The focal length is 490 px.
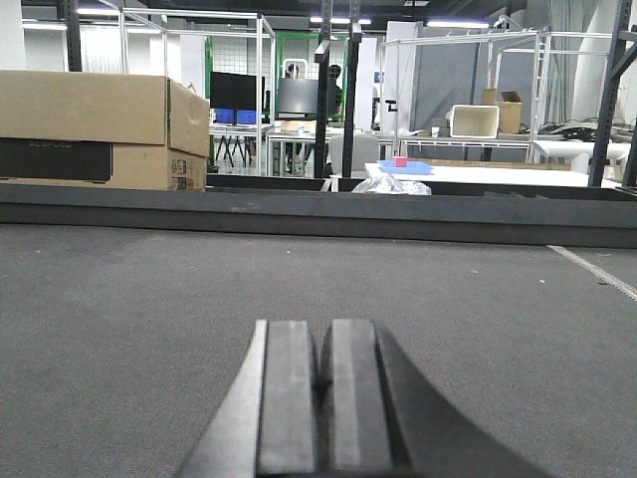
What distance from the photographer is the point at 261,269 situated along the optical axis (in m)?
0.74

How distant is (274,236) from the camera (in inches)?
36.51

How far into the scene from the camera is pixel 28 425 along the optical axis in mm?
371

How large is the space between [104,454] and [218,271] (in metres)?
0.40

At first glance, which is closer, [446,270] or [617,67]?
[446,270]

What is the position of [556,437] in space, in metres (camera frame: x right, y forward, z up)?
(0.181, 0.376, -0.163)

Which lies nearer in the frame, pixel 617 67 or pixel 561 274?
pixel 561 274

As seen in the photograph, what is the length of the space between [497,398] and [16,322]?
1.634ft

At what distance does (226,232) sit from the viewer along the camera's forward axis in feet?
3.12

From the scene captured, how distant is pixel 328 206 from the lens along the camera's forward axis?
920 millimetres

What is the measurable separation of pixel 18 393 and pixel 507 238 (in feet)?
2.63

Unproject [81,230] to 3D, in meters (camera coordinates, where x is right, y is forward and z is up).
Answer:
(-0.443, 0.931, -0.014)

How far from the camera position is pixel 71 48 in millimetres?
1895

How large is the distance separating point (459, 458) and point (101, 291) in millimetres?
643

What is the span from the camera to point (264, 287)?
26.37 inches

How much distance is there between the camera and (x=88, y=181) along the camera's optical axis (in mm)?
962

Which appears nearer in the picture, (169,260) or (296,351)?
(296,351)

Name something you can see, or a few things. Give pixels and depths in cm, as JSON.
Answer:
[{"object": "belt", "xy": [149, 298], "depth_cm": 62.1}]
